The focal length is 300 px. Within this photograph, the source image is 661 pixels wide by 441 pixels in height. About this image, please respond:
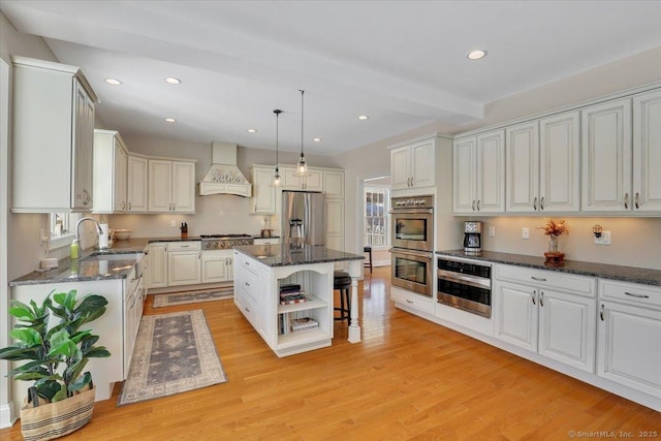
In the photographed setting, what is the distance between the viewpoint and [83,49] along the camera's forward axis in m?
2.58

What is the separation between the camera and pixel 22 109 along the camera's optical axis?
198 centimetres

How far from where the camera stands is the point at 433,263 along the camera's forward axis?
12.2 ft

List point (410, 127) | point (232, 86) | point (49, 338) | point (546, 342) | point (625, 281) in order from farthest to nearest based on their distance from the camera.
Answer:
1. point (410, 127)
2. point (232, 86)
3. point (546, 342)
4. point (625, 281)
5. point (49, 338)

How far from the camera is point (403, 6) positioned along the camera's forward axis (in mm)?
2031

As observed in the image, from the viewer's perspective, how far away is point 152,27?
2074 mm

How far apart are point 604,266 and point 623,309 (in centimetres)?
53

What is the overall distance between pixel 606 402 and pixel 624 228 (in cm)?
142

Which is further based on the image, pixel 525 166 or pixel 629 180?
pixel 525 166

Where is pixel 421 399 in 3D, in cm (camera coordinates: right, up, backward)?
(67, -131, -223)

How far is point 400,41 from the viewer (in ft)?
8.02

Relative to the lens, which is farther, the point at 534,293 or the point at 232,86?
the point at 232,86

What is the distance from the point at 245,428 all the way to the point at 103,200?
333 cm

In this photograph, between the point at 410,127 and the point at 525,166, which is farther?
the point at 410,127

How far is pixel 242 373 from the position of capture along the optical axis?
2.59 metres

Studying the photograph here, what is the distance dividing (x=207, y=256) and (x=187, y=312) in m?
1.32

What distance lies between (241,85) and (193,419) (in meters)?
3.06

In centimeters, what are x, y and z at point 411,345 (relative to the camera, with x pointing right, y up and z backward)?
(84, -130, -316)

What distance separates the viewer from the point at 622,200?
2412mm

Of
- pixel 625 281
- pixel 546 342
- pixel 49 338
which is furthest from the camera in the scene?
pixel 546 342

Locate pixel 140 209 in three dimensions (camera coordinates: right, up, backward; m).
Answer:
(-3.13, 0.19, -5.02)

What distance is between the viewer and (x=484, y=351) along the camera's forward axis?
3.03 meters

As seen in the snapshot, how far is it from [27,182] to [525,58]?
13.0ft
